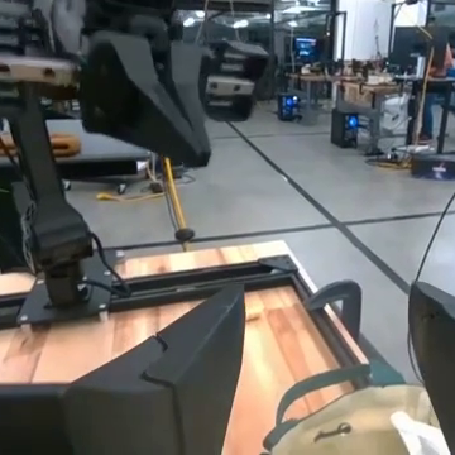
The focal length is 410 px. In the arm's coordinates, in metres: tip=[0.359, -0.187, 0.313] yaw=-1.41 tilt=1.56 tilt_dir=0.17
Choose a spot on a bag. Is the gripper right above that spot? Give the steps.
Bag: at (349, 429)
Going straight down, the gripper lands: below the picture
Error right in the picture: about 0.042 m
Error up in the picture: about 0.146 m
Picture right, in the arm's axes = (cos(yaw), sin(yaw)) = (cos(-1.41), sin(-1.41)) = (0.160, -0.987)
Picture up, in the arm's axes = (-sin(yaw), cos(yaw)) = (0.987, 0.160)
Move = error right * picture right + error up * picture up = 0.042 * (0.160, -0.987) + 0.146 * (0.987, 0.160) = (0.151, -0.018) m
Goal = tip + move = (0.359, -0.187) + (0.151, -0.018) = (0.510, -0.205) m
Length of the move = sqrt(0.151^2 + (-0.018)^2) = 0.152 m
Lined up (within 0.02 m)? 0.152 >= 0.02, so no
